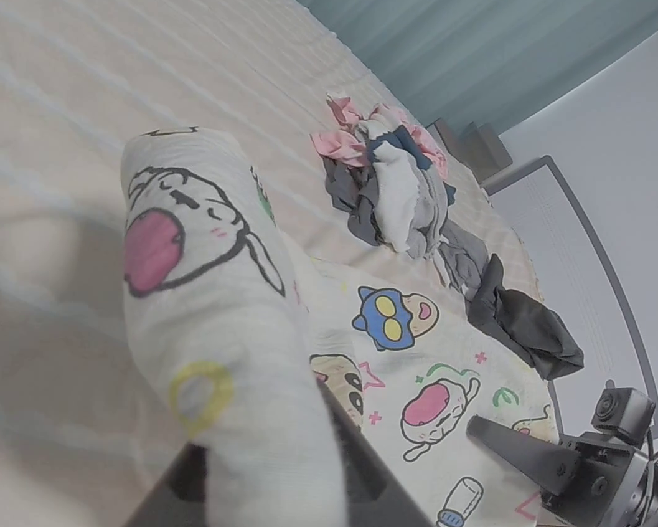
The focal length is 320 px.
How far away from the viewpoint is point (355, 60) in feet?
3.292

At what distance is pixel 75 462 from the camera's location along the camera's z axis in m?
0.140

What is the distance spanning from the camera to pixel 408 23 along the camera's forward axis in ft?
3.770

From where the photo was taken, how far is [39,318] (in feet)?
0.501

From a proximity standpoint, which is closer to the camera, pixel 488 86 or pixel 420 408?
pixel 420 408

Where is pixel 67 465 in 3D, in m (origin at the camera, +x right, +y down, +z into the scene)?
(-0.143, 0.125, 0.136)

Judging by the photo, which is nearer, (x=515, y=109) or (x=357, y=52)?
(x=357, y=52)

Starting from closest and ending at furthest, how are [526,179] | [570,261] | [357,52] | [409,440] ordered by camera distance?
[409,440]
[357,52]
[570,261]
[526,179]

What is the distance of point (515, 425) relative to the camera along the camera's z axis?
17.9 centimetres

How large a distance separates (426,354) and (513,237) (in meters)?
1.313

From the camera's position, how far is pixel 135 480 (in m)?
0.162

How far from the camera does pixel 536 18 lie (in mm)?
1140

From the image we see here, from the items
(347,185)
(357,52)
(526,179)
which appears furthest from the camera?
(526,179)

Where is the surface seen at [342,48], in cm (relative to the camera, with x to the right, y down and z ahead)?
(6.5, -72.1, 95.0)

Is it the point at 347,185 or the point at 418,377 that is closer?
the point at 418,377

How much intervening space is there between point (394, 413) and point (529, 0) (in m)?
1.739

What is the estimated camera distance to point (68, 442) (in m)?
0.142

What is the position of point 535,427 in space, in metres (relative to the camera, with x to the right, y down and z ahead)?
(0.127, 0.102, 0.176)

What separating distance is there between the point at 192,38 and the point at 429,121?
159.0cm

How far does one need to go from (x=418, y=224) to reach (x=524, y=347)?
1.273ft

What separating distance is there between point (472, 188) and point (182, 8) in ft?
4.703

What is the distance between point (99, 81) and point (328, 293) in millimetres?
297

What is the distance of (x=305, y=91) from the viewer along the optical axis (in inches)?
22.47
